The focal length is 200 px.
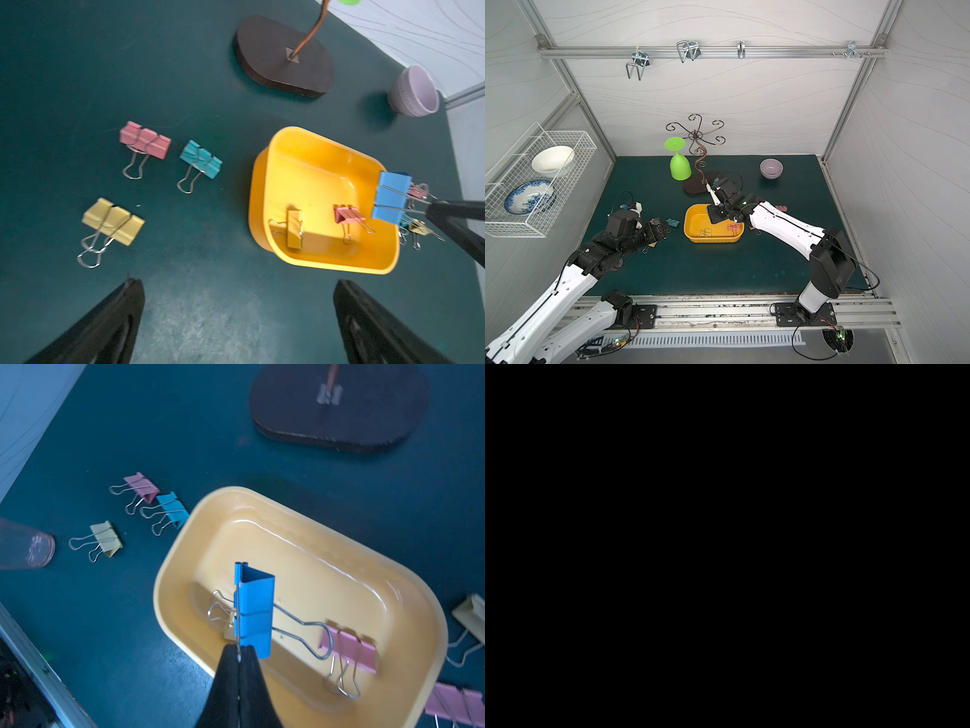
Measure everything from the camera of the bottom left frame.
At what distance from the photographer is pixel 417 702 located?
16.4 centimetres

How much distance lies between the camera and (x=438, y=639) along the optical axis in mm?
167

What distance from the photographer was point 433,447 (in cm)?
25.9

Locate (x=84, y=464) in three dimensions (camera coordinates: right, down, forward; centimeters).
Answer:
(-30.1, -14.7, 37.1)

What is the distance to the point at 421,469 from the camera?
25.6 cm

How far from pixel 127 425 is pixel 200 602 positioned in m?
0.337

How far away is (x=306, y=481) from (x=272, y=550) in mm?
100

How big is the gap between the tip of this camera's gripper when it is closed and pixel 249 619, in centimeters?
3.8

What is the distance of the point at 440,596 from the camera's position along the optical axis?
9.00 inches

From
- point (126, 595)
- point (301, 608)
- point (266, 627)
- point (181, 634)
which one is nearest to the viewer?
point (266, 627)

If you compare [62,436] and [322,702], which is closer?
[322,702]

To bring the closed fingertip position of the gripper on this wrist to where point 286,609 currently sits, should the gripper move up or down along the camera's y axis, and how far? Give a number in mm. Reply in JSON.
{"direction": "down", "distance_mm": 22}

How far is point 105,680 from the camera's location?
283mm

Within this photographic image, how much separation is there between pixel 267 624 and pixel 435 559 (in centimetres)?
22.1

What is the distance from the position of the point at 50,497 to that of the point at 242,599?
1.510ft

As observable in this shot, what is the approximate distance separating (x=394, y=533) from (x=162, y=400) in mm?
415

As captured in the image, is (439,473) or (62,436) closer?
(439,473)

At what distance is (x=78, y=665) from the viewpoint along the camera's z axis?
29.5 cm

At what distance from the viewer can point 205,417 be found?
0.335 m

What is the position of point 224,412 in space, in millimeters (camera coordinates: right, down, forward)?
(-30, -203, 329)

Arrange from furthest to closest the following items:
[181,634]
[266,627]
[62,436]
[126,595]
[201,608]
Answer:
[62,436] > [126,595] > [201,608] > [181,634] > [266,627]

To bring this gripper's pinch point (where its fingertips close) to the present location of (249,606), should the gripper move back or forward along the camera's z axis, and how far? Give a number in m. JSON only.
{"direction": "forward", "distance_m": 0.035}

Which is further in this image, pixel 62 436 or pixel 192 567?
pixel 62 436

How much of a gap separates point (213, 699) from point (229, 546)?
0.218 metres

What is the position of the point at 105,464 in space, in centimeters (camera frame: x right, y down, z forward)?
(-25.2, -14.0, 36.0)

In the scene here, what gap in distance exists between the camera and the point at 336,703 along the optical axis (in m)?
0.225

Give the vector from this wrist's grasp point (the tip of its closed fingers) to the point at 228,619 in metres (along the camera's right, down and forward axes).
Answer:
(-0.013, 0.035, 0.158)
